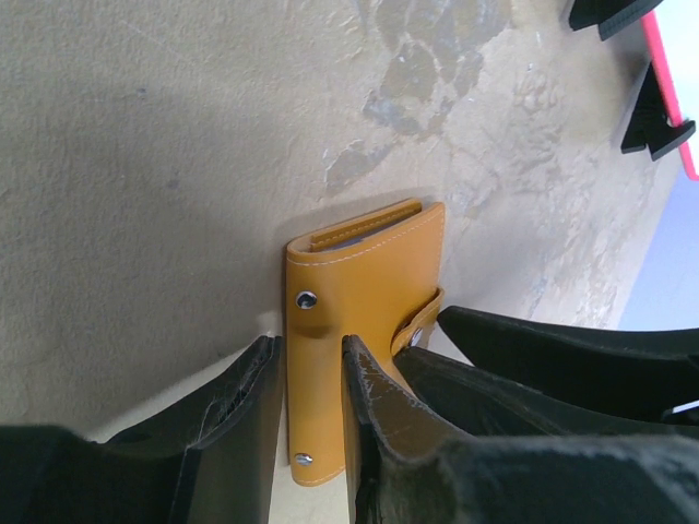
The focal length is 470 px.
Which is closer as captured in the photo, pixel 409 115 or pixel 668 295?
pixel 409 115

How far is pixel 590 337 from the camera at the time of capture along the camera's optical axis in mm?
182

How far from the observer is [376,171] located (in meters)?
0.168

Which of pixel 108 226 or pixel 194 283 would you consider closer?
pixel 108 226

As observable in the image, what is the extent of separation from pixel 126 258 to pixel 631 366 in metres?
0.171

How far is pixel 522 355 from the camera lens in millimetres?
196

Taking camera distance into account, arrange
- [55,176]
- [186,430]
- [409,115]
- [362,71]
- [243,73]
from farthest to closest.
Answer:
[409,115]
[362,71]
[243,73]
[55,176]
[186,430]

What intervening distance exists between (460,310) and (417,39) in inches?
4.39

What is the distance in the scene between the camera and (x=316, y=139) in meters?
0.143

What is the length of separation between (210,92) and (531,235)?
236 millimetres

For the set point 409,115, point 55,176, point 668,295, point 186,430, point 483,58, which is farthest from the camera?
point 668,295

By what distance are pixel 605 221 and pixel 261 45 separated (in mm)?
378

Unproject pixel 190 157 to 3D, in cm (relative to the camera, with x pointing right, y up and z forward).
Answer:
(-3.9, 2.6, 11.5)

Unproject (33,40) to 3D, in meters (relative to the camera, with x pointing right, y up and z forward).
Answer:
(-0.059, 0.041, 0.085)

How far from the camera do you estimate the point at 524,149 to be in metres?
0.248

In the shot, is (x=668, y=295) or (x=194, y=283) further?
(x=668, y=295)

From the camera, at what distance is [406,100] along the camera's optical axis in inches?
6.54

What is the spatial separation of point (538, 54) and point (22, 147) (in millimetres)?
216

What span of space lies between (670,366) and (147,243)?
0.566ft

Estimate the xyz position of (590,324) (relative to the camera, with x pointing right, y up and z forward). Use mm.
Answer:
(260, -68, 512)

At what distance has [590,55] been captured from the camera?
0.867 feet

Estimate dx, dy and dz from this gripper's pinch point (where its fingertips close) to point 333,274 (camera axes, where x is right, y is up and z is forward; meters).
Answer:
(0.007, 0.022, 0.001)

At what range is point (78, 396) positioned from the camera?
115 mm

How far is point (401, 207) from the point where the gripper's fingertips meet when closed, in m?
0.067

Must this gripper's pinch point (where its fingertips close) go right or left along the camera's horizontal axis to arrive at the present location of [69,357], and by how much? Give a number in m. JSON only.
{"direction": "left", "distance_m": 0.056}

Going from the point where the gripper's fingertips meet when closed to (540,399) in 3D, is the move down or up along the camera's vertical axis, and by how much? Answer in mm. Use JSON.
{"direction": "down", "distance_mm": 19}

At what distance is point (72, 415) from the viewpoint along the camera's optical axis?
116 millimetres
